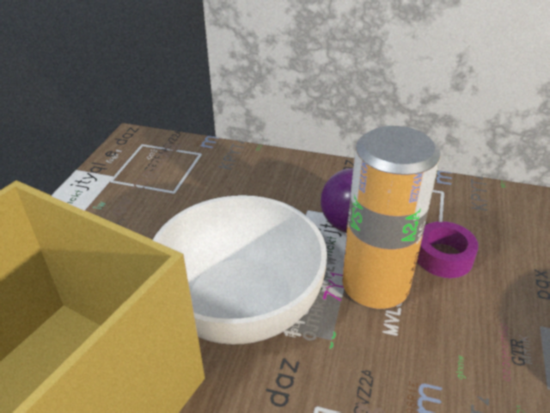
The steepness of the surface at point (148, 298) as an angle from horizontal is 90°.
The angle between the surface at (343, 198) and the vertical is 39°.
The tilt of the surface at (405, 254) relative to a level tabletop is 90°.
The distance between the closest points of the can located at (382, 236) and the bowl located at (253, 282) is 1.7 cm.
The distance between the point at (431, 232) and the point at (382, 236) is 11.1 cm.
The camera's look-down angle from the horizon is 40°.
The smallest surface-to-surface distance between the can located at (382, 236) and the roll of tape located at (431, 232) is 1.9 cm.
